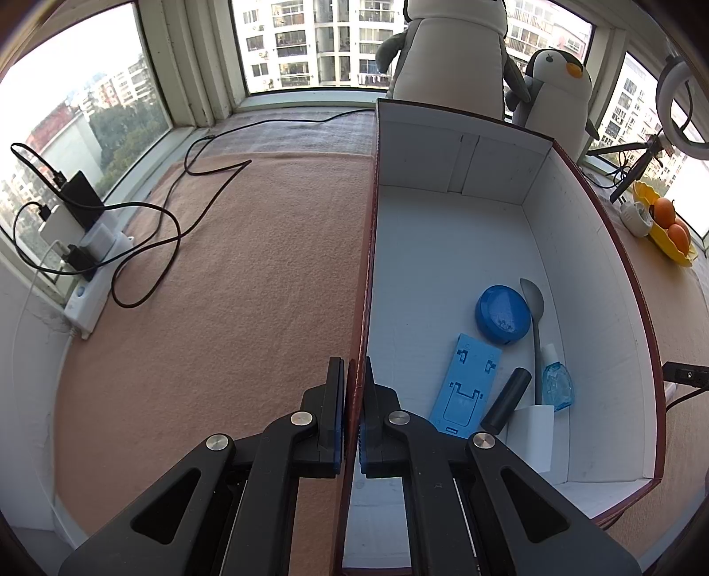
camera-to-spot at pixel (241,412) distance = 0.173 meters
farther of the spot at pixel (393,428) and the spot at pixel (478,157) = the spot at pixel (478,157)
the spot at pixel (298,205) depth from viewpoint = 0.271 meters
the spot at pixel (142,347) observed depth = 0.194 meters
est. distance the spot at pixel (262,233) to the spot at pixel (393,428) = 0.227 meters
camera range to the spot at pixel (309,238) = 0.248 meters
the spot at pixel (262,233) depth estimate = 0.253 meters
